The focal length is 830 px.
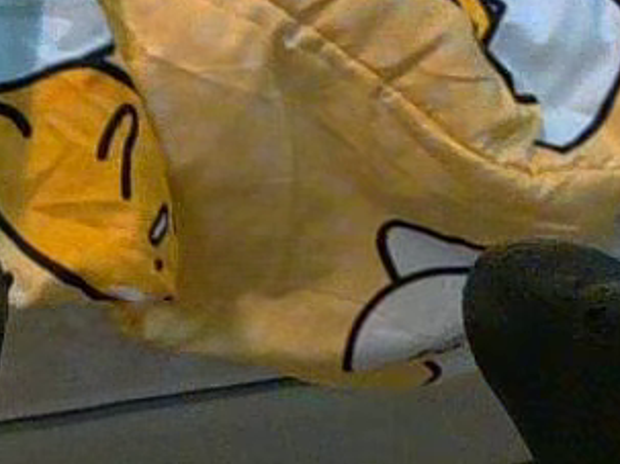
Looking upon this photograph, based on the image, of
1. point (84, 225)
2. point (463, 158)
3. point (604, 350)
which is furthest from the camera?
point (463, 158)

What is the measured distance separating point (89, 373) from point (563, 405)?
0.51 m

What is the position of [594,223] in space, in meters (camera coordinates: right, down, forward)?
(0.145, -0.004, 0.457)

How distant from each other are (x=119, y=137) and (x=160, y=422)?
0.31 m

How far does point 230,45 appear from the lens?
426mm

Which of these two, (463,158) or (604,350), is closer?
(604,350)

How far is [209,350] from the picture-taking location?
516mm

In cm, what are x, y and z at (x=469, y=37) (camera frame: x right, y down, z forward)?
(7.7, -9.6, 42.0)

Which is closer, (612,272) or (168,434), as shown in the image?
(612,272)

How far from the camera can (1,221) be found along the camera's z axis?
370 mm

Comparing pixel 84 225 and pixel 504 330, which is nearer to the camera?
pixel 504 330

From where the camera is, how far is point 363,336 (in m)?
0.52

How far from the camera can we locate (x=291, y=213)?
476 millimetres

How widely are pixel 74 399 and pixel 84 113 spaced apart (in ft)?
0.89

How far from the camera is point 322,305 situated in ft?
1.67

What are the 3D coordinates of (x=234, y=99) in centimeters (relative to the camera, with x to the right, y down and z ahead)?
(-4.1, -7.0, 43.5)

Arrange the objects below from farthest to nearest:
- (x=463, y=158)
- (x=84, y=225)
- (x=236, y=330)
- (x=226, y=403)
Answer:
(x=226, y=403)
(x=236, y=330)
(x=463, y=158)
(x=84, y=225)

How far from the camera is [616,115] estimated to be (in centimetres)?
44.6

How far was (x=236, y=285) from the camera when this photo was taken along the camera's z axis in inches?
19.34

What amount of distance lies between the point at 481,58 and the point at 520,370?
34.5 centimetres

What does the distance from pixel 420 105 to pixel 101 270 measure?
183 mm

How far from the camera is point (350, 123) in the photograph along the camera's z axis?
45.6 cm
